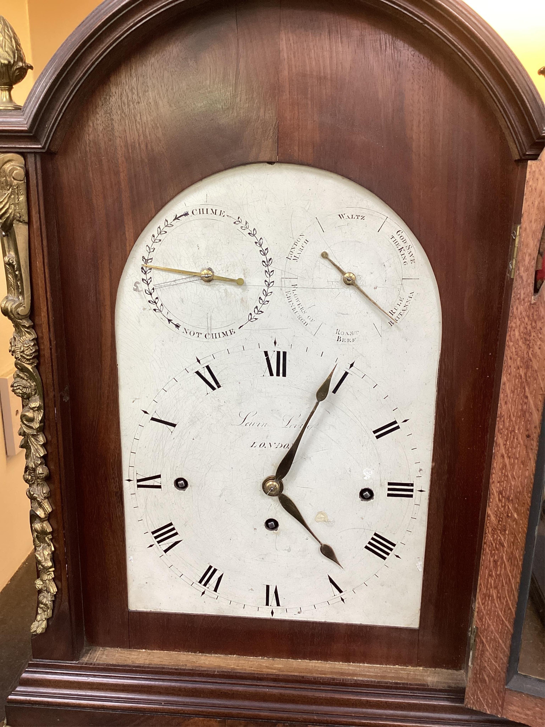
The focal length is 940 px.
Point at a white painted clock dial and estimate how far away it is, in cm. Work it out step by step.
Location: (264, 396)
Edges: (275, 167), (283, 618)
Size in the image = √((283 - 275)² + (618 - 167)²) = 451 px
Actual size ≈ 29.2 cm
Depth = focal length × actual size / size in the image = 940 × 29.2 / 451 = 60.9 cm
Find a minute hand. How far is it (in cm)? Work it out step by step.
Location: (295, 445)
Edges: (277, 478), (336, 363)
Size in the image = √((336 - 277)² + (478 - 363)²) = 129 px
Actual size ≈ 8.4 cm
Depth = focal length × actual size / size in the image = 940 × 8.4 / 129 = 61.2 cm
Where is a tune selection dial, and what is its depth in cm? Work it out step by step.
Location: (350, 274)
Edges: (292, 312), (410, 236)
Size in the image = √((410 - 292)² + (312 - 236)²) = 140 px
Actual size ≈ 8.7 cm
Depth = focal length × actual size / size in the image = 940 × 8.7 / 140 = 58.4 cm
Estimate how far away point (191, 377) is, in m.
0.610
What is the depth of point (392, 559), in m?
0.626
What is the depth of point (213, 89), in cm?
56.2
